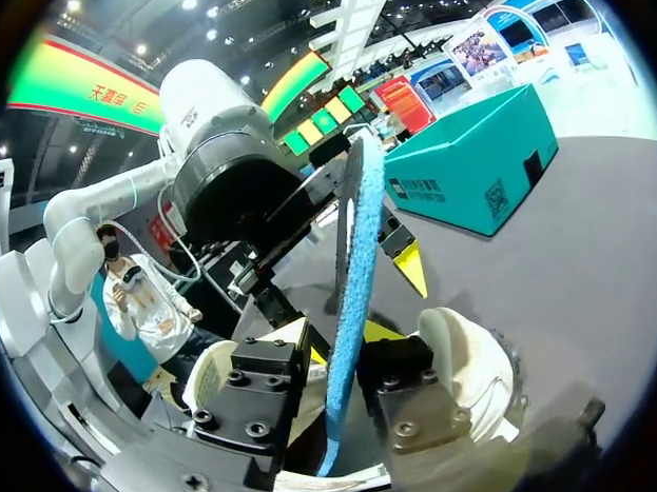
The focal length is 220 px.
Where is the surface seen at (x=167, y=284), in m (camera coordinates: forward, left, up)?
(1.077, 0.969, -0.243)

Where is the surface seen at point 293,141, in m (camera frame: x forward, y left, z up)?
(6.746, 1.158, 3.428)

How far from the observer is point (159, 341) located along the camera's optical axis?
90.5cm

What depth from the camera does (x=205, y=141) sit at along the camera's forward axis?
98mm

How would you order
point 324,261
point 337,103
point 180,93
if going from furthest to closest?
point 337,103, point 324,261, point 180,93

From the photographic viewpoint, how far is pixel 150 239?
4.289m

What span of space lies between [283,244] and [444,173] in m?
0.238

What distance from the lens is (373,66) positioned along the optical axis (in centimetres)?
600.1

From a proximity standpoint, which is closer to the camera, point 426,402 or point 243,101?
point 426,402

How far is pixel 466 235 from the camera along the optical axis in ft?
0.976

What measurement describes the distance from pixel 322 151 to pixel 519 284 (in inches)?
217.01

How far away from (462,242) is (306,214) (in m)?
0.255

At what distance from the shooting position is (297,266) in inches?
31.15

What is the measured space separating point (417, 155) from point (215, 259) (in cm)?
217.3

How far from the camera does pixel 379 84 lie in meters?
6.216

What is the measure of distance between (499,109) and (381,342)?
0.339m

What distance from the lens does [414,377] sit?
65 mm

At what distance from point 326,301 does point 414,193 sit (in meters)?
0.277

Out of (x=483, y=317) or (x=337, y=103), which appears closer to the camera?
(x=483, y=317)

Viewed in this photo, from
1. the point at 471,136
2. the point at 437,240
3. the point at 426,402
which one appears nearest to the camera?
the point at 426,402

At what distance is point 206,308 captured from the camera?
6.073 ft

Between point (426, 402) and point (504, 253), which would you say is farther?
point (504, 253)

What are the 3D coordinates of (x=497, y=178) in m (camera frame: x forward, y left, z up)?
(0.227, -0.226, 0.088)
